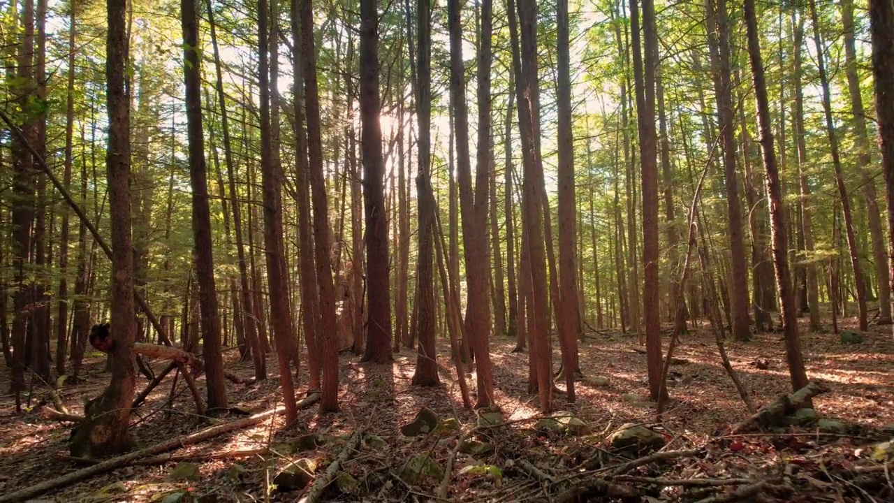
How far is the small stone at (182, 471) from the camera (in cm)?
508.2
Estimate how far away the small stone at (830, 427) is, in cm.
426.0
